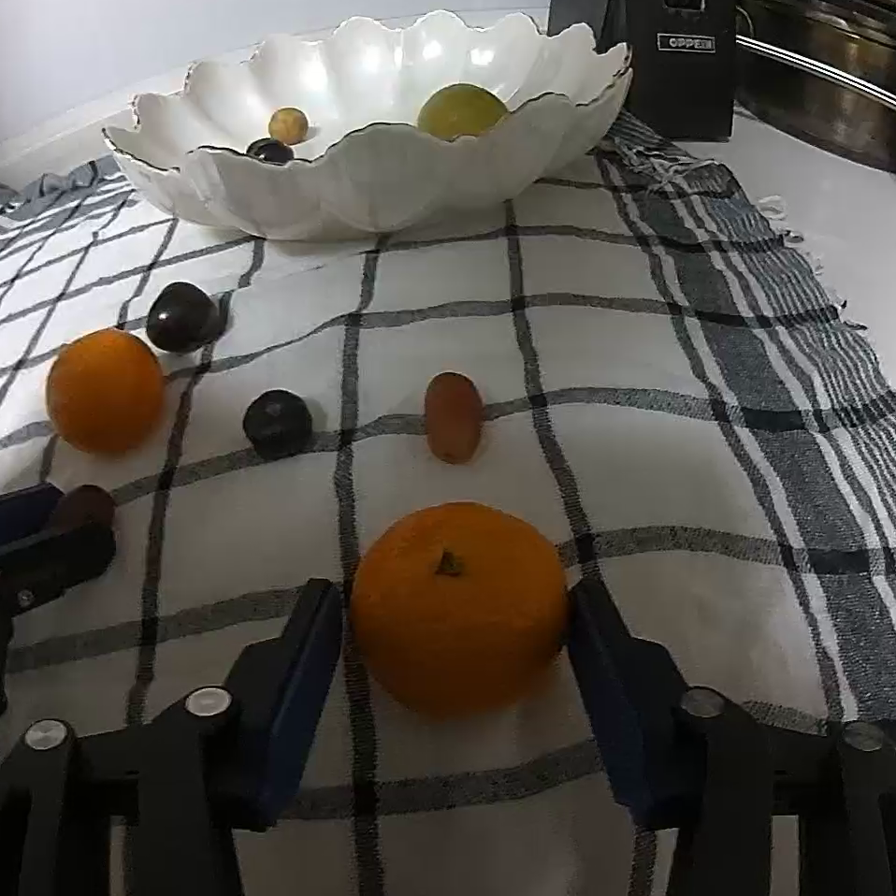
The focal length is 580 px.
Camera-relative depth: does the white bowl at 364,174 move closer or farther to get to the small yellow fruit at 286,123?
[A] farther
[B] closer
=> A
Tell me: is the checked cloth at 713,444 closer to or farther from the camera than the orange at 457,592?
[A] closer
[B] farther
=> B
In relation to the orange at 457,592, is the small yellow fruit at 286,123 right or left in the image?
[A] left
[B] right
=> A
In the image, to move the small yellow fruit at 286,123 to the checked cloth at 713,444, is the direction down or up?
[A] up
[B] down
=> B
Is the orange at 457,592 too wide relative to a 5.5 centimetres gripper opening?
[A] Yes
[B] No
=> B
